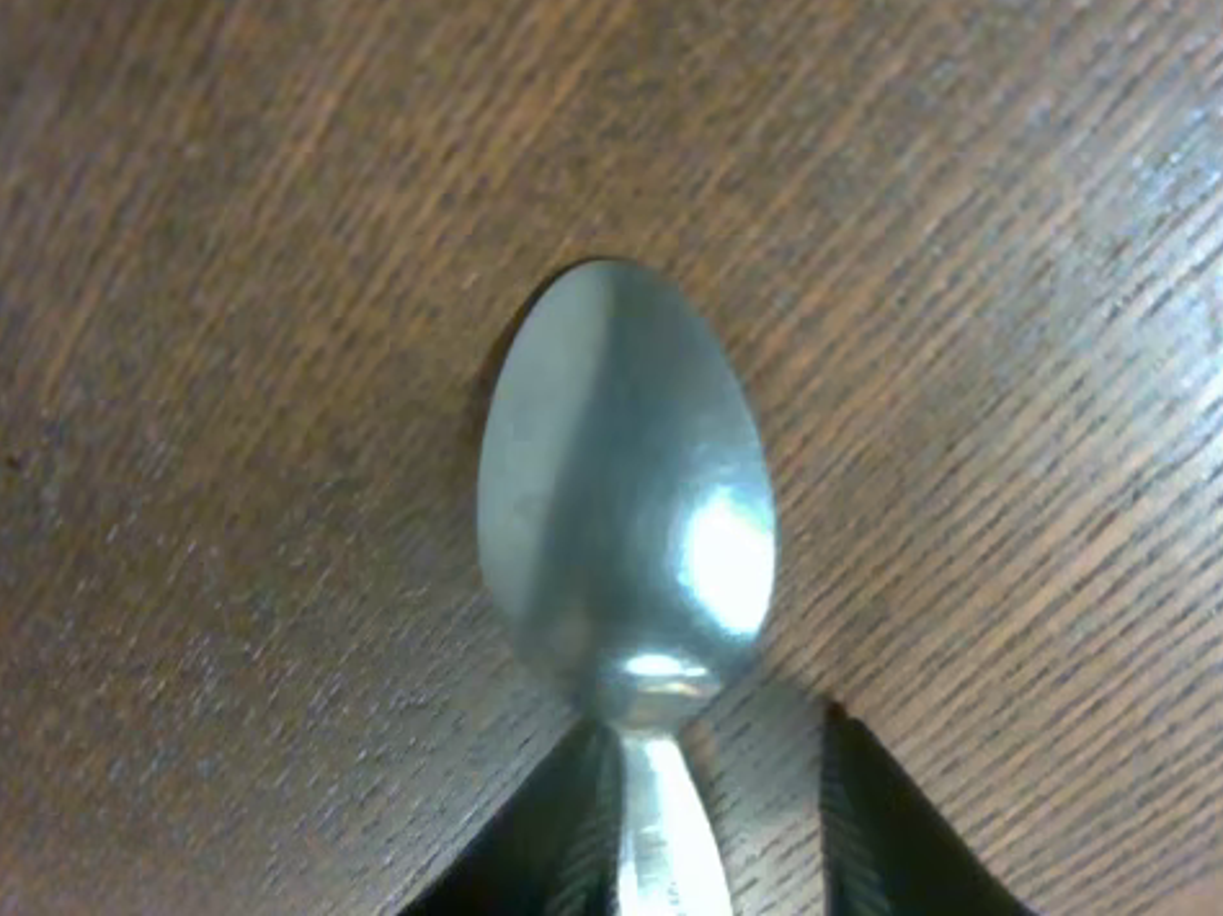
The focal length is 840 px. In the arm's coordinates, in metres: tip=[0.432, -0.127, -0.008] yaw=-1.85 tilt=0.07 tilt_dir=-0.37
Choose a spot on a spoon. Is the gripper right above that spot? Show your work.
Spoon: pixel (625, 486)
Spot straight below the gripper: (710, 747)
Gap right in the picture: about -0.008 m
Gap up in the picture: about 0.034 m
Picture right, in the arm's axes = (cos(yaw), sin(yaw)) = (cos(-1.85), sin(-1.85)) = (-0.276, -0.961)
Picture up, in the arm's axes = (-sin(yaw), cos(yaw)) = (0.961, -0.276)
Move = gap right * picture right + gap up * picture up = -0.008 * (-0.276, -0.961) + 0.034 * (0.961, -0.276) = (0.035, -0.002) m
Goal = tip + move = (0.432, -0.127) + (0.035, -0.002) = (0.467, -0.129) m
Distance to move = sqrt(0.035^2 + (-0.002)^2) = 0.035 m
Lined up (within 0.02 m)? 0.035 >= 0.02, so no
